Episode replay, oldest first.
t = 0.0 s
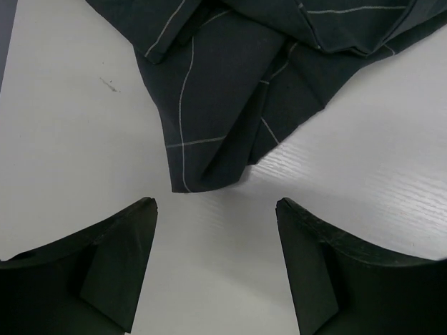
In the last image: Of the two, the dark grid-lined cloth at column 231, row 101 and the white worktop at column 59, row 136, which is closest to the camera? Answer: dark grid-lined cloth
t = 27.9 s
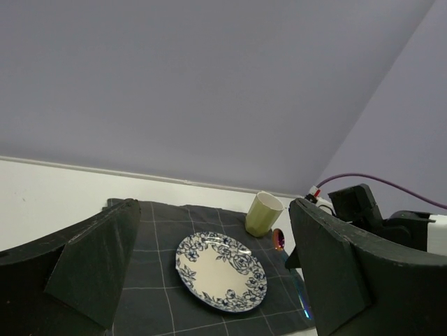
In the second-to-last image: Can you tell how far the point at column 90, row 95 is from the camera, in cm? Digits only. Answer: 23.6
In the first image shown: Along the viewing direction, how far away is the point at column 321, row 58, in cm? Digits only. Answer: 16.2
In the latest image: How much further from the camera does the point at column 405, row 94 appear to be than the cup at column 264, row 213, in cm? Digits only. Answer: 14.5
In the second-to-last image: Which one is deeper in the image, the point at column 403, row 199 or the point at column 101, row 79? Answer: point at column 101, row 79
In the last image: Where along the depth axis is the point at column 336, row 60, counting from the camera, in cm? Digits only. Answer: 85.0
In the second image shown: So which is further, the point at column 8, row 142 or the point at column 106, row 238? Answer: point at column 8, row 142
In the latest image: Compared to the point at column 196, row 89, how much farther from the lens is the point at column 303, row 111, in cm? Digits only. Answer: 16.7
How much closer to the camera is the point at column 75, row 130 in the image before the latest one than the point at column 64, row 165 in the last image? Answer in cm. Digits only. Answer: 46.7
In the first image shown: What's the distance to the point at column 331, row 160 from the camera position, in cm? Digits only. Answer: 17.5
